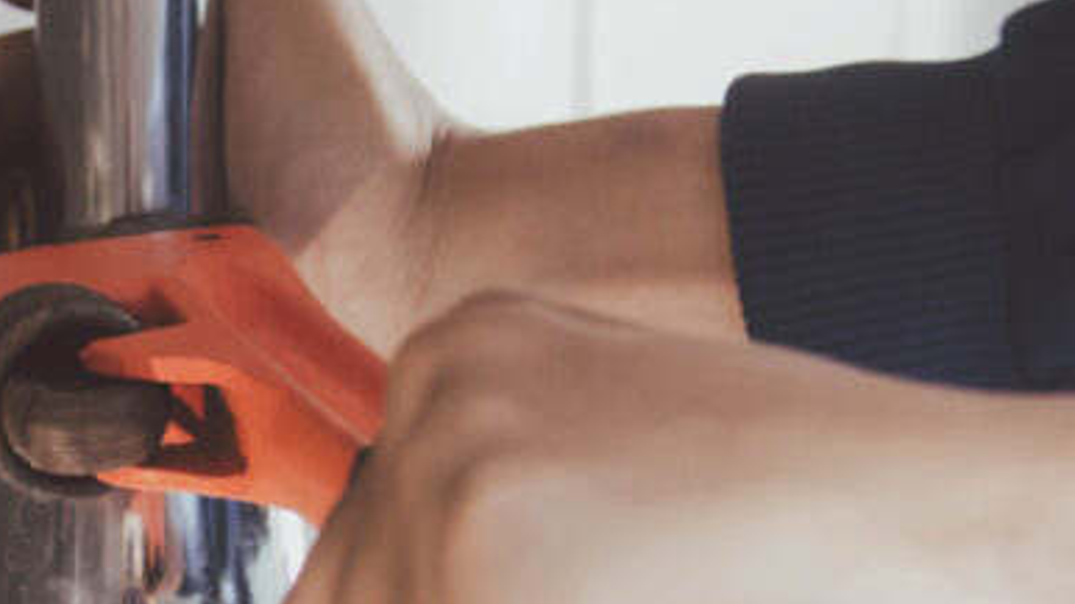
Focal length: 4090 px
[request] Between the chrome pipe at pixel <123, 574> and the dark blue shirt cuff at pixel <875, 215>, which is at greater depth? Reply in plain English.
[reply] Looking at the chrome pipe at pixel <123, 574> and the dark blue shirt cuff at pixel <875, 215>, the one further back is the dark blue shirt cuff.
[request] distance the dark blue shirt cuff at pixel <875, 215> and the orange pipe wrench at pixel <296, 438>
Report lengths in cm. Reply in plain English.
[reply] Measured point to point, the dark blue shirt cuff at pixel <875, 215> and the orange pipe wrench at pixel <296, 438> are 29.3 cm apart.
[request] Distance from camera: which is greater, the point at <513, 496> or the point at <756, 123>? Reply in plain English.
[reply] Comparing the point at <513, 496> with the point at <756, 123>, the object at greater depth is the point at <756, 123>.
[request] How far away from the viewer does the orange pipe wrench sit, in cm? Reply in plain English.
[reply] The distance between the lens and the orange pipe wrench is 69.2 cm.
